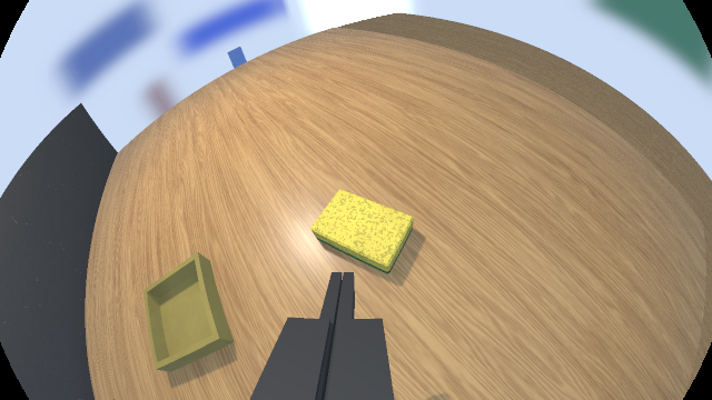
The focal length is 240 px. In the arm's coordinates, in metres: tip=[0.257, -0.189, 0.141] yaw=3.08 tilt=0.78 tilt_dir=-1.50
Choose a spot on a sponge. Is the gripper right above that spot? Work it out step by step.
Sponge: pixel (364, 229)
Where the gripper would land if lowered vertically: (365, 315)
Error right in the picture: about 0.003 m
Error up in the picture: about 0.082 m
Picture right, in the arm's axes = (cos(yaw), sin(yaw)) = (cos(3.08), sin(3.08)) = (-0.998, 0.062)
Picture up, in the arm's axes = (-sin(yaw), cos(yaw)) = (-0.062, -0.998)
Move = error right * picture right + error up * picture up = 0.003 * (-0.998, 0.062) + 0.082 * (-0.062, -0.998) = (-0.008, -0.082) m
New position = tip + move = (0.257, -0.189) + (-0.008, -0.082) = (0.249, -0.271) m
Length of the move = sqrt((-0.008)^2 + (-0.082)^2) = 0.082 m
Lined up (within 0.02 m)? 0.082 >= 0.02, so no
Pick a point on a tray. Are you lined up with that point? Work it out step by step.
Tray: pixel (185, 315)
Where the gripper would land if lowered vertically: (365, 315)
Error right in the picture: about -0.228 m
Error up in the picture: about -0.018 m
Picture right, in the arm's axes = (cos(yaw), sin(yaw)) = (cos(3.08), sin(3.08)) = (-0.998, 0.062)
Picture up, in the arm's axes = (-sin(yaw), cos(yaw)) = (-0.062, -0.998)
Move = error right * picture right + error up * picture up = -0.228 * (-0.998, 0.062) + (-0.018) * (-0.062, -0.998) = (0.229, 0.004) m
New position = tip + move = (0.257, -0.189) + (0.229, 0.004) = (0.486, -0.185) m
Length of the move = sqrt(0.229^2 + 0.004^2) = 0.229 m
Lined up (within 0.02 m)? 0.229 >= 0.02, so no
